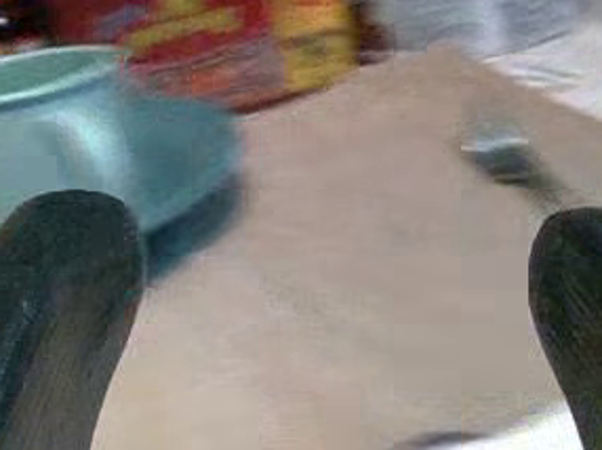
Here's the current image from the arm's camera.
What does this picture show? A blurry close view of a tan surface with a teal dish on the left, a shiny metallic item on the right, and colorful red and yellow things behind, seen between two dark gripper fingers.
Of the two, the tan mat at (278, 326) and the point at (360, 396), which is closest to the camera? The point at (360, 396)
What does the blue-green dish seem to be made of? It looks like glazed ceramic.
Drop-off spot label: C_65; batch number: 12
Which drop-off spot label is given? C_65
